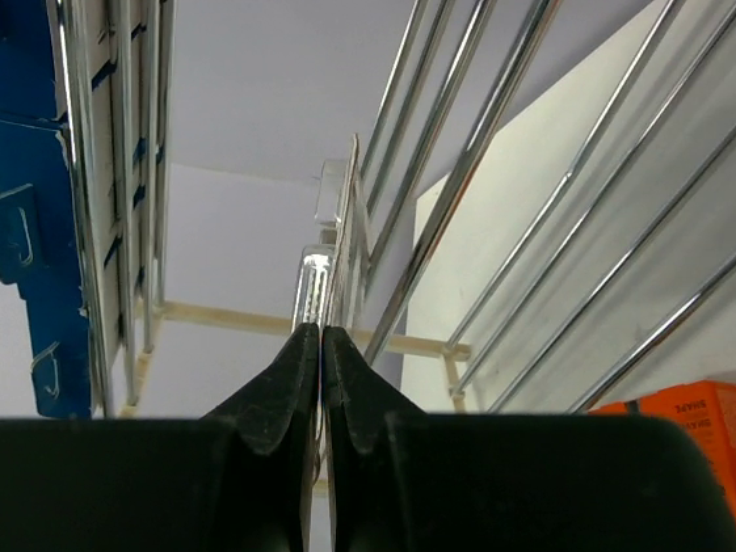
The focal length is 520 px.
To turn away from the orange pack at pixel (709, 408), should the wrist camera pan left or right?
Left
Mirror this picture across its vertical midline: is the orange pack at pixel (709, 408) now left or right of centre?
Left
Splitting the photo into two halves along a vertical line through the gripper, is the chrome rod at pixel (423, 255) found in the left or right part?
Right
